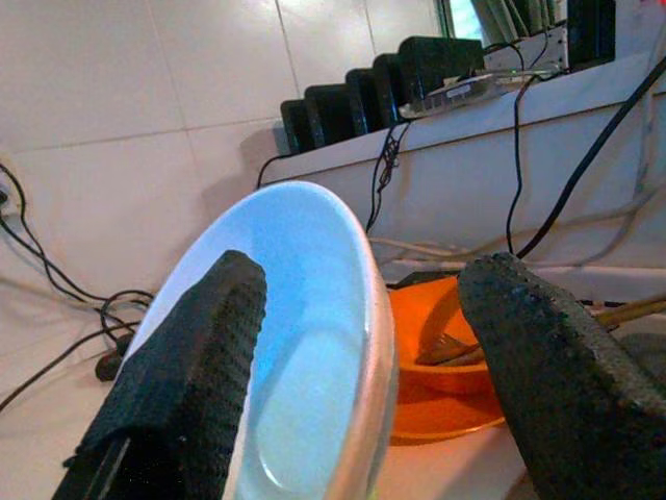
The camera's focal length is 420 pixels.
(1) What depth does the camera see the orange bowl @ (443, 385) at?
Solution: 338 mm
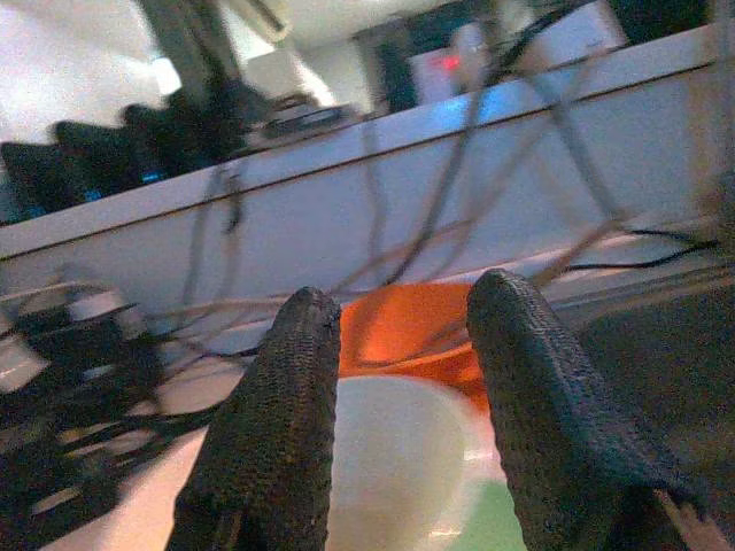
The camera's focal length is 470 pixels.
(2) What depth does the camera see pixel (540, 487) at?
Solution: 65 mm
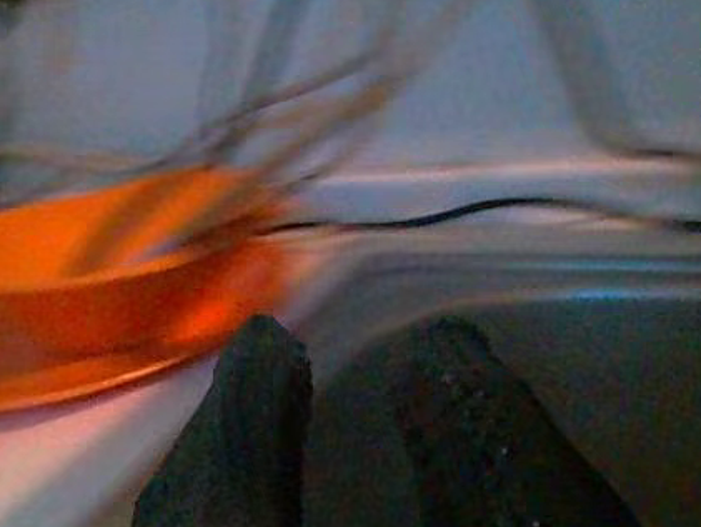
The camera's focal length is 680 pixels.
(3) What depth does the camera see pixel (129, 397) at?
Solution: 294 mm
